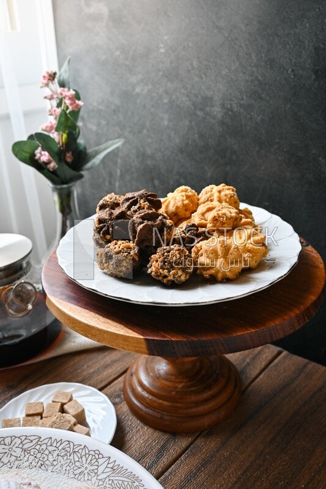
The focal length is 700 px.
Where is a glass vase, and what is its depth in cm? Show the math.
Pixel: (63, 210)
Opposite edges: (48, 255), (68, 183)
Size in pixels = √((68 - 48)² + (255 - 183)²) = 75 px
True size ≈ 11.1 cm
Depth = focal length · true size / size in pixels = 700 · 11.1 / 75 = 103.6 cm
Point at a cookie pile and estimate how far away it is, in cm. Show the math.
Pixel: (178, 235)
Opposite edges: (93, 233), (265, 237)
Size in pixels = √((265 - 93)² + (237 - 233)²) = 172 px
True size ≈ 17.7 cm
Depth = focal length · true size / size in pixels = 700 · 17.7 / 172 = 72.0 cm
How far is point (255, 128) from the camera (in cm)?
93.0
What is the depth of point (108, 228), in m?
0.734
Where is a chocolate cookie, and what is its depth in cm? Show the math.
Pixel: (150, 231)
Opposite edges: (146, 264), (151, 210)
Size in pixels = √((151 - 146)² + (264 - 210)²) = 54 px
True size ≈ 5.5 cm
Depth = focal length · true size / size in pixels = 700 · 5.5 / 54 = 71.3 cm
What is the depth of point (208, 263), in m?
0.695
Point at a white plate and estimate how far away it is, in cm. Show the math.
Pixel: (194, 284)
Opposite edges: (66, 273), (295, 262)
Size in pixels = √((295 - 66)² + (273 - 262)²) = 229 px
True size ≈ 22.8 cm
Depth = focal length · true size / size in pixels = 700 · 22.8 / 229 = 69.7 cm
